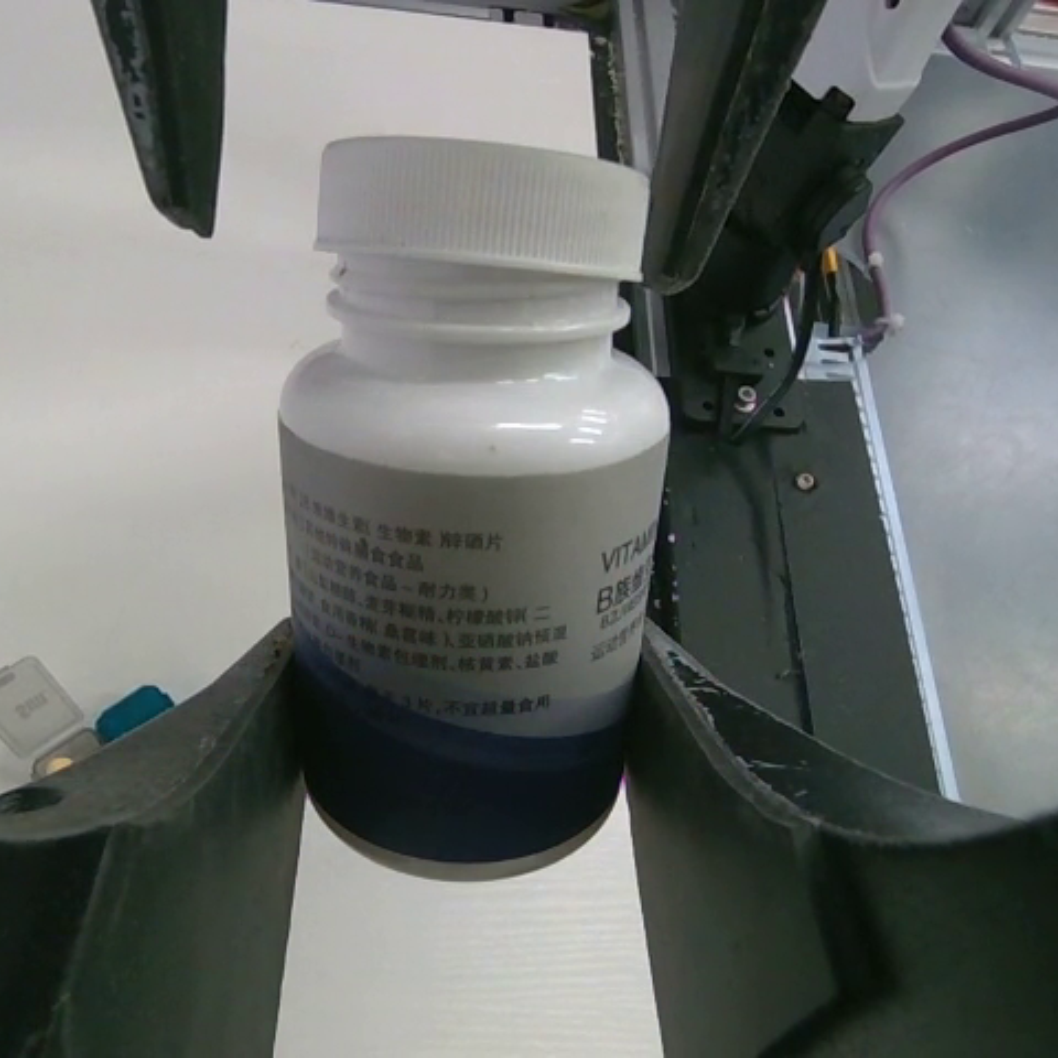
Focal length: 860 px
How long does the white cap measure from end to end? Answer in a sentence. The overall length of the white cap works out to 0.037 meters.
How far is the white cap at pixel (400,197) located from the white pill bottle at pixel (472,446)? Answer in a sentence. The straight-line distance between the white cap at pixel (400,197) and the white pill bottle at pixel (472,446) is 0.027 meters.
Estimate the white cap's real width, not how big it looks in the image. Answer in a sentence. Width-wise, the white cap comes in at 0.012 meters.
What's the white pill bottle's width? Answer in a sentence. The breadth of the white pill bottle is about 0.047 meters.
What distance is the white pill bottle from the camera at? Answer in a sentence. The depth at the white pill bottle is 0.093 meters.
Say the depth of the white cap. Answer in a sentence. Along the camera's viewing axis, the white cap is 0.089 meters out.
